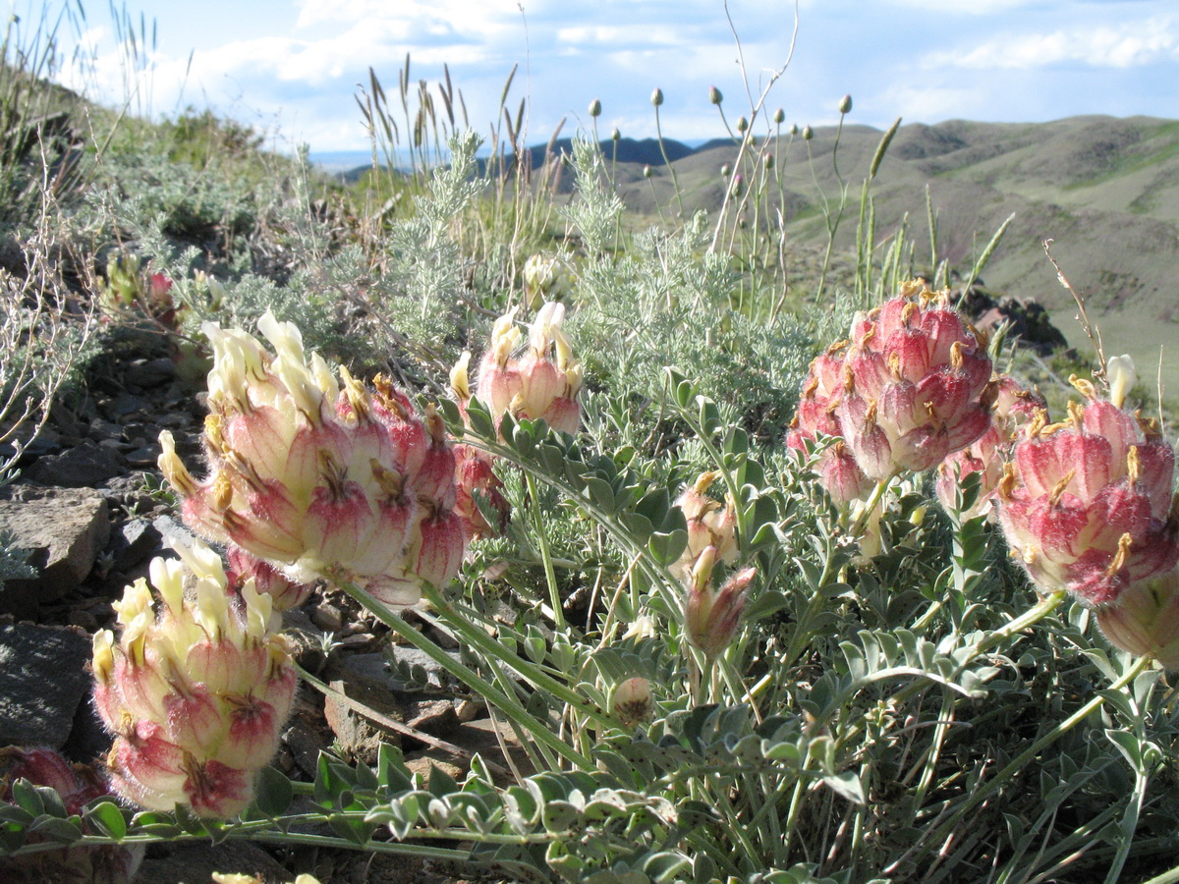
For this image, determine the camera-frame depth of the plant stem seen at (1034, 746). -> 26.3 cm
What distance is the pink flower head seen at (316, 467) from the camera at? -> 23.5 cm
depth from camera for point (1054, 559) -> 24.5 cm
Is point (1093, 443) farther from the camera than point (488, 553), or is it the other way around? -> point (488, 553)
